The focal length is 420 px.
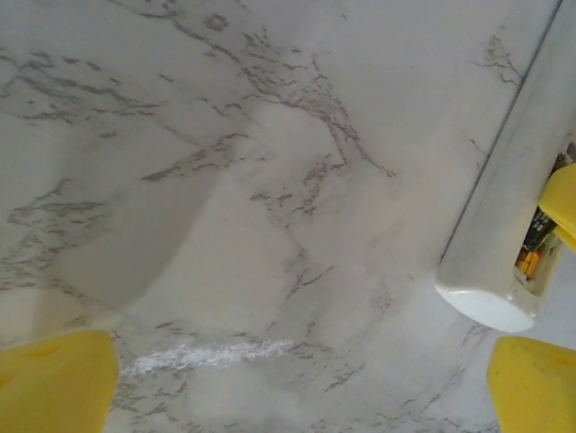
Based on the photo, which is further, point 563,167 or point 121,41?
point 563,167

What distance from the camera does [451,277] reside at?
0.153 metres

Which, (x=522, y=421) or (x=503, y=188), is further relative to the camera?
(x=503, y=188)

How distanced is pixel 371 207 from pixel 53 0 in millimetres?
98

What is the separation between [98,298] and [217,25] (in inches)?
2.77

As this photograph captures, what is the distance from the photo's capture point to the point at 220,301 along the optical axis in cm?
11.2

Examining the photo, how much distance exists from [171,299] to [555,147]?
14.4cm

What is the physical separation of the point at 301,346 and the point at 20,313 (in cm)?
7.6

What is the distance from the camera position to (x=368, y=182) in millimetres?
133

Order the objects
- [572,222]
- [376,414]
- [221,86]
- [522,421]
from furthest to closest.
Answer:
[376,414] > [572,222] > [221,86] > [522,421]

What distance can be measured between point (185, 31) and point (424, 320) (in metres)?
0.127

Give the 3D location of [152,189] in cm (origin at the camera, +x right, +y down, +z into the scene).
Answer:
(-3.2, -0.6, 9.9)

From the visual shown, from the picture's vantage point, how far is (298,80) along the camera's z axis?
0.377ft

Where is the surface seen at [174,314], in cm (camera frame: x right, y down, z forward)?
(-2.9, 2.5, 10.6)

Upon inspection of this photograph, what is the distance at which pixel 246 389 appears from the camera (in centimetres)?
12.1

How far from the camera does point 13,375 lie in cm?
7.1

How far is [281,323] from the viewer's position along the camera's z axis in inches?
4.87

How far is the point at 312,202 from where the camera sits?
0.123m

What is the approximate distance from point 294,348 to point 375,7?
0.347 ft

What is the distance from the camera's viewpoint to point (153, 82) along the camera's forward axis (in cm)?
9.6

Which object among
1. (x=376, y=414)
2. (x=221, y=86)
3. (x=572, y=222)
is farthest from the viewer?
(x=376, y=414)

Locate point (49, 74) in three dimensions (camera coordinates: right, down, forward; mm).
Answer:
(-48, -29, 85)

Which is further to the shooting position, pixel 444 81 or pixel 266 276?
pixel 444 81
